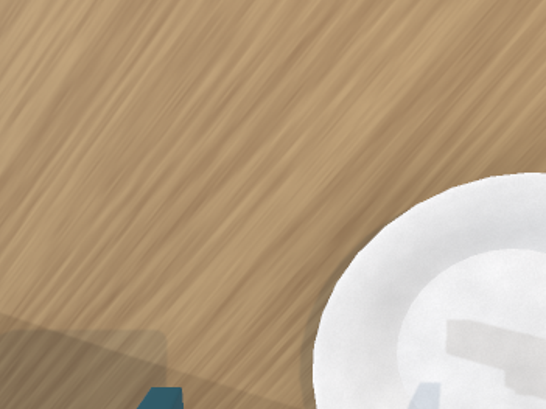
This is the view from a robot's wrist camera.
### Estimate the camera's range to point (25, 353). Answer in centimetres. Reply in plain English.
About 29.1 centimeters from the camera.

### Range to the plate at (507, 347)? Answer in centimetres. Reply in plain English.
26.7 centimeters, roughly.

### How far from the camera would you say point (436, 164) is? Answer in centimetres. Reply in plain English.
25.3 centimeters.

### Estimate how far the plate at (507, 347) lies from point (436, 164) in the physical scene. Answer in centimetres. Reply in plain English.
I get 8.7 centimeters.

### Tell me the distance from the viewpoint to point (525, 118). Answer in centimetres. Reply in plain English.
Somewhere near 24.6 centimeters.

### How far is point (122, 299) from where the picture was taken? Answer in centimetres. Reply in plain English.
Close to 28.0 centimeters.

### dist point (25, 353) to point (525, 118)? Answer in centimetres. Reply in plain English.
About 23.0 centimeters.

